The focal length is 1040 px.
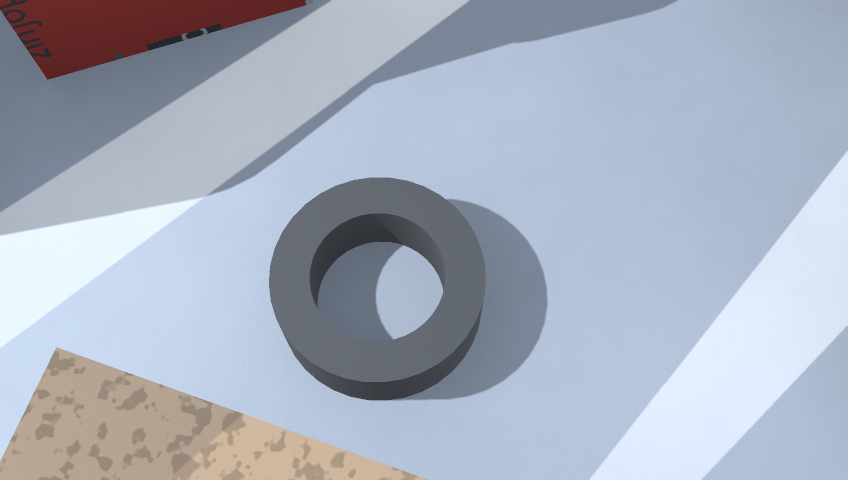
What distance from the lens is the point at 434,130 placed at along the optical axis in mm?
280

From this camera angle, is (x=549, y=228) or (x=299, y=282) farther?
(x=549, y=228)

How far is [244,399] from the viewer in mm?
254

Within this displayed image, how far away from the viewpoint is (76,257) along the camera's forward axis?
0.877 ft

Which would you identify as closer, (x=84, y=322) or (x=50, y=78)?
(x=84, y=322)

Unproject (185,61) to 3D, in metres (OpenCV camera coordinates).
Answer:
(-0.066, -0.049, 0.288)

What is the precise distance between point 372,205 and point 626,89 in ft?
0.27

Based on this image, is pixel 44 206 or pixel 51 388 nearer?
pixel 51 388

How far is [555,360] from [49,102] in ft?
0.50

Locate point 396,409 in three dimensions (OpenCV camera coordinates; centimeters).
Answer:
(-0.7, 4.1, 25.3)

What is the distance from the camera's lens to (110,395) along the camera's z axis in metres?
0.13

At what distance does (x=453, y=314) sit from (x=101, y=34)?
0.12 m

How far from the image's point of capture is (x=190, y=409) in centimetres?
13.2

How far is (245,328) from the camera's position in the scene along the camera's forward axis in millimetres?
260

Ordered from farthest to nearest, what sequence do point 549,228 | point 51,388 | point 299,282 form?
point 549,228, point 299,282, point 51,388

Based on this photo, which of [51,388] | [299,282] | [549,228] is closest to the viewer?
[51,388]

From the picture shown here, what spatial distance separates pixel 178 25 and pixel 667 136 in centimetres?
13.5

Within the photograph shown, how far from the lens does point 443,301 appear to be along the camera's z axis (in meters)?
0.24

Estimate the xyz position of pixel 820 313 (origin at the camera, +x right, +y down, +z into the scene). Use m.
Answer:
(0.099, 0.018, 0.261)

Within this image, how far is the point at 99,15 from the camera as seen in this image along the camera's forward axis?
26.8 cm

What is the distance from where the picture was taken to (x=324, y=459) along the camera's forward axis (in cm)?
12.9

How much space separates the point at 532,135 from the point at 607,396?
0.07 metres

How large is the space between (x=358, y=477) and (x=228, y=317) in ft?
0.46
